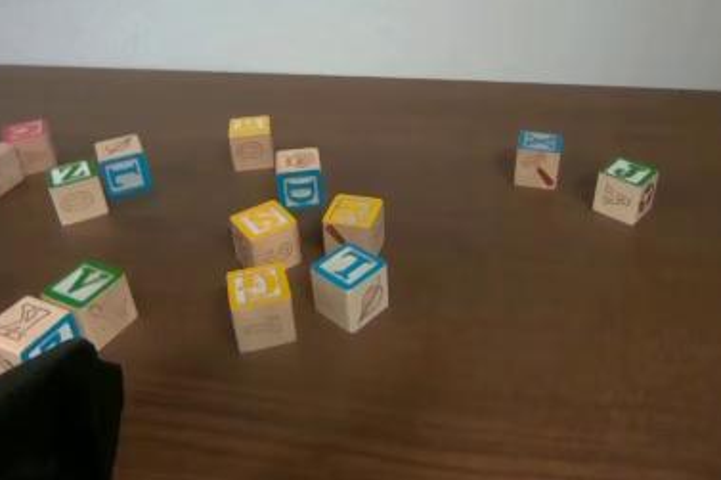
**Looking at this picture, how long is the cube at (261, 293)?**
About 4.1 centimetres

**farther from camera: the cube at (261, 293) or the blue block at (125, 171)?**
The blue block

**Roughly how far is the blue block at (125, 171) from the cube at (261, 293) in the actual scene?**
About 19.0 centimetres

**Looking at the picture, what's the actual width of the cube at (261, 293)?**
About 2.8 centimetres

